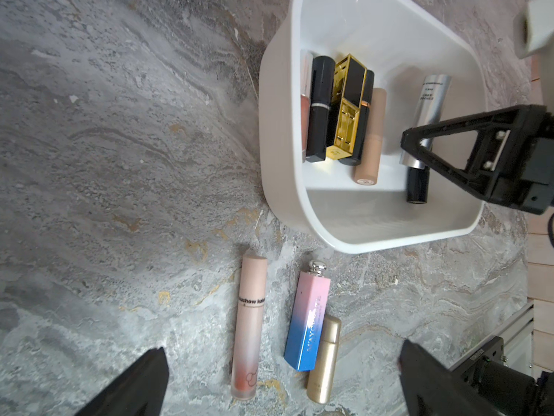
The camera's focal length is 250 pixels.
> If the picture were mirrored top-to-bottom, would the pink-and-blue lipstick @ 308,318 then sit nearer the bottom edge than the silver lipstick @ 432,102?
no
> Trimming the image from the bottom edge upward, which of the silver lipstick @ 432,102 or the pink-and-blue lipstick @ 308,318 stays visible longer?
the silver lipstick
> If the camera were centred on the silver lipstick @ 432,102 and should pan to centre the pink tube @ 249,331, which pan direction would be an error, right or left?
right
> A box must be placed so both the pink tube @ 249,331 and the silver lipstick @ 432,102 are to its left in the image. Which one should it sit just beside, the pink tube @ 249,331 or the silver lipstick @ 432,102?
the silver lipstick
